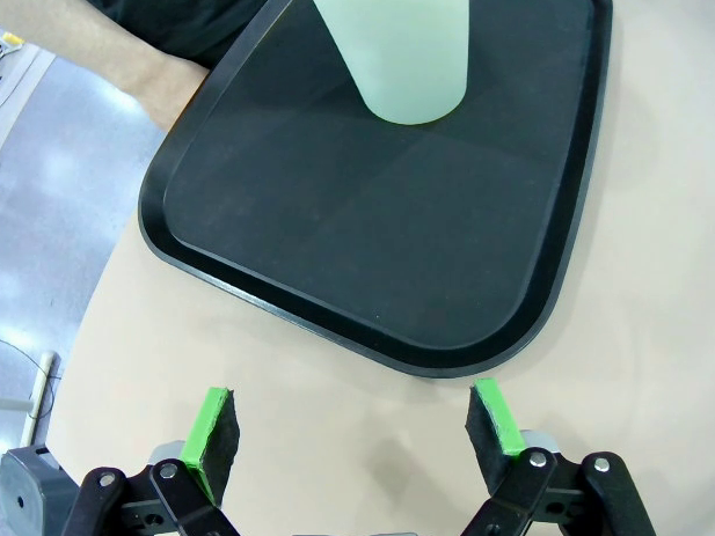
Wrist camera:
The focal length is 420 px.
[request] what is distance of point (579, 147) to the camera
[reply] 7.9 inches
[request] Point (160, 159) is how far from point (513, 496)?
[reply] 11.1 inches
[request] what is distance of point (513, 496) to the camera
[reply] 3.1 inches
